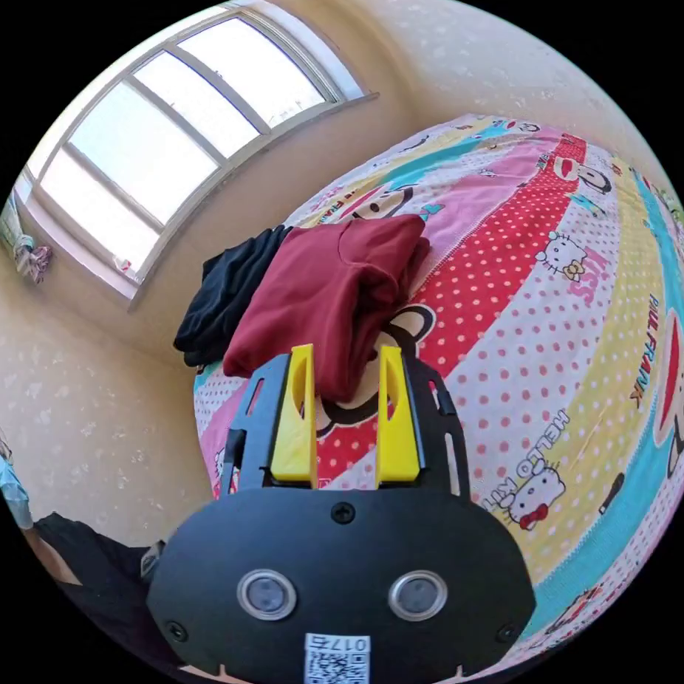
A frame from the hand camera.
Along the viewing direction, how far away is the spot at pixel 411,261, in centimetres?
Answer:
22.0 cm.
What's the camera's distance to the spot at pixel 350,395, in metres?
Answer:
0.184 m.
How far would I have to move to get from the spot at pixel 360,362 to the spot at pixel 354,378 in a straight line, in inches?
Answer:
0.6 in.
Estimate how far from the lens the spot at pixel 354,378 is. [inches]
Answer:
7.3 in.
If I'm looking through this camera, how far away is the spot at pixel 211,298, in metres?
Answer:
0.345 m.
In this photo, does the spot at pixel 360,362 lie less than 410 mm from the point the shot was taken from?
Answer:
Yep.
